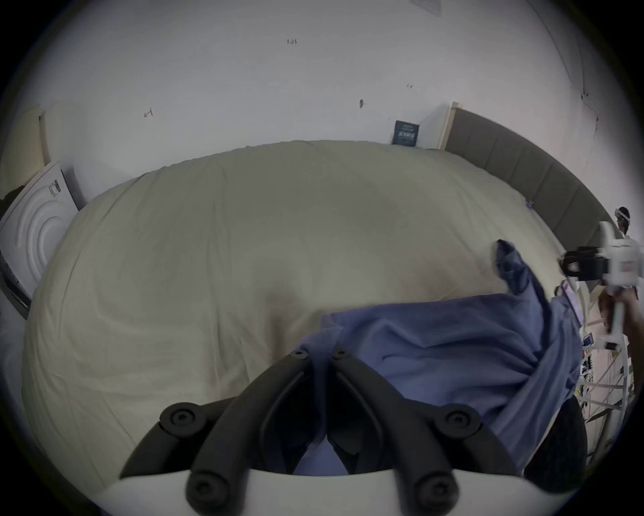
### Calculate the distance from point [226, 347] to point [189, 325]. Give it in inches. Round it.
2 in

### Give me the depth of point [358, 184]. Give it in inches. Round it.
16 in

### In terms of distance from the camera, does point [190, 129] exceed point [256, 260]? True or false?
true

